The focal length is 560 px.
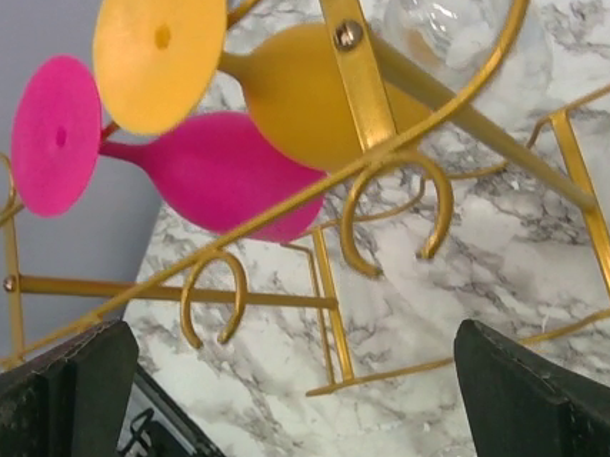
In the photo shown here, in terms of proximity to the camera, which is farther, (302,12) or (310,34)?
(302,12)

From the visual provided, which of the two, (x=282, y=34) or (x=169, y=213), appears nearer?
(x=282, y=34)

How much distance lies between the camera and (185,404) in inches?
27.51

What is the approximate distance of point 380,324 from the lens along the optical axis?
531mm

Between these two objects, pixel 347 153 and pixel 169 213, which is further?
pixel 169 213

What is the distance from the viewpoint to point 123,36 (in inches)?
9.00

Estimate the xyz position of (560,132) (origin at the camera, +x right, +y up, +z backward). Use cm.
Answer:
(18.4, 6.9, -40.2)

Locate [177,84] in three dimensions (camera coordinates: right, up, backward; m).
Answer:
(-0.046, 0.052, -0.208)

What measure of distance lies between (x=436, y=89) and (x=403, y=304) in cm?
34.5

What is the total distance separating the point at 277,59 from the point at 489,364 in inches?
7.56

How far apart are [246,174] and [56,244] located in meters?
0.533

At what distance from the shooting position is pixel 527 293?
446 millimetres

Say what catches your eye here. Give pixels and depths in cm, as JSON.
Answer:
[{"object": "rack", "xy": [352, 73], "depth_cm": 16.5}]

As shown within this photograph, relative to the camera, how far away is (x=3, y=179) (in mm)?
685

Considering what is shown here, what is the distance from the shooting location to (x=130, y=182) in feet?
2.632

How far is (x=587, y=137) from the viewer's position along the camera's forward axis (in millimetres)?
438

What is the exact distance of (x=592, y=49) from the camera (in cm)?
44.7

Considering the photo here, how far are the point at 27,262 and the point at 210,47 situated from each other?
25.58 inches
